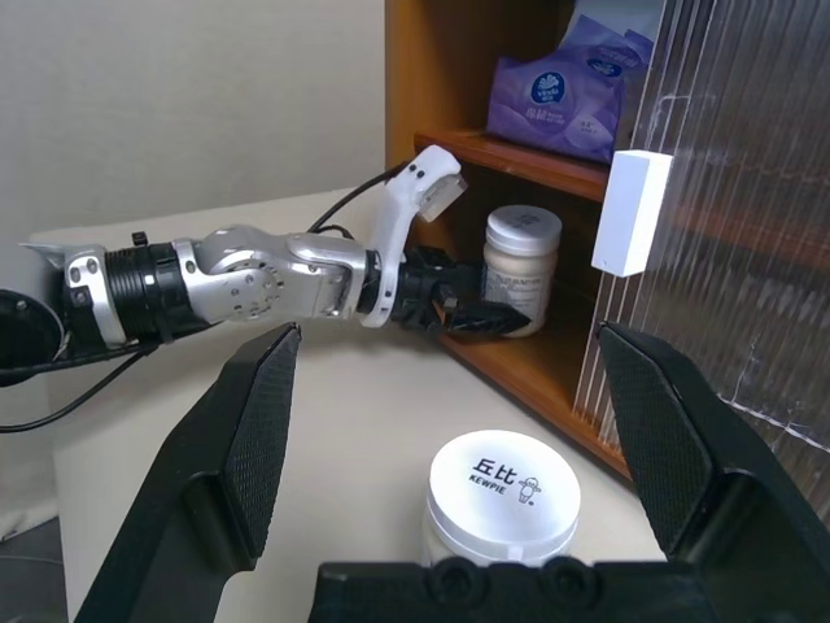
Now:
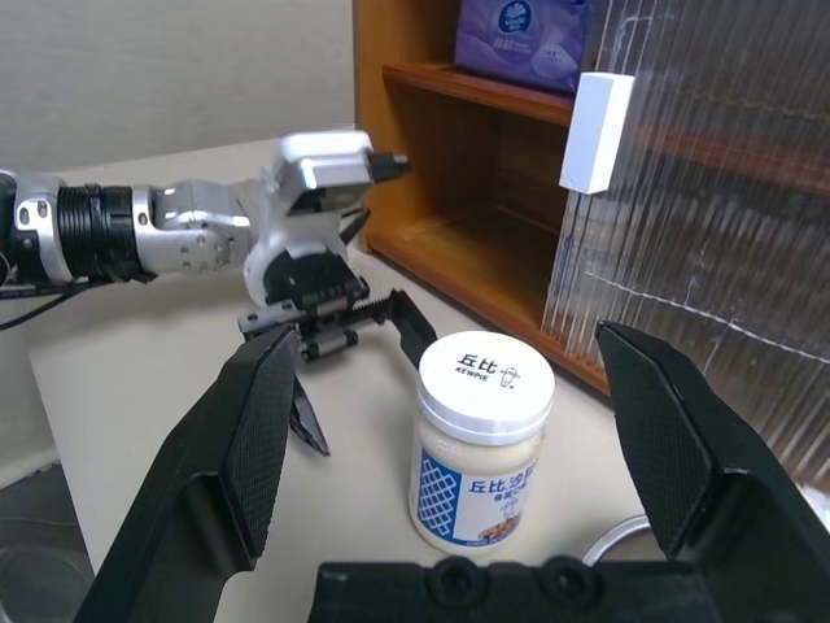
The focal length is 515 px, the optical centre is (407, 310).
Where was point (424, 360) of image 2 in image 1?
[435, 465]
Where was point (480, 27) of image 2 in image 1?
[512, 97]
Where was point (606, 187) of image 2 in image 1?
[642, 270]
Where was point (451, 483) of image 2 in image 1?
hidden
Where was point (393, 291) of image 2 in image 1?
moved
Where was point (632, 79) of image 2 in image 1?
[670, 159]
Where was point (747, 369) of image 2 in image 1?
[809, 482]
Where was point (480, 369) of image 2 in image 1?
[497, 478]
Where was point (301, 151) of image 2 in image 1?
moved
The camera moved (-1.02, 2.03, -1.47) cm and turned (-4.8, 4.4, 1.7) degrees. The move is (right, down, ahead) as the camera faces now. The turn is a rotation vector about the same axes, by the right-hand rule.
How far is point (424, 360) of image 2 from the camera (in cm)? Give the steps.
In image 1: (435, 465)
Lens distortion: small
Without the rotation = (435, 465) rotated by (4.8, -4.4, -1.7) degrees = (399, 418)
Disparity in y = 418 - 360 = 58 px
Pixels from centre = 418 - 310 = 108 px
Depth = (focal length × move down - pixels from centre × move ahead) / disparity = (515 × 2.03 - 108 × (-1.47)) / 58 = (1045.45 - (-158.76)) / 58 = 1204.21 / 58 = 20.8 cm
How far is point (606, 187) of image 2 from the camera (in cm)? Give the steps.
In image 1: (642, 270)
Lens distortion: small
Without the rotation = (642, 270) rotated by (4.8, -4.4, -1.7) degrees = (596, 222)
Disparity in y = 222 - 187 = 35 px
Pixels from centre = 222 - 310 = -88 px
Depth = (focal length × move down - pixels from centre × move ahead) / disparity = (515 × 2.03 - (-88) × (-1.47)) / 35 = (1045.45 - 129.36) / 35 = 916.09 / 35 = 26.2 cm
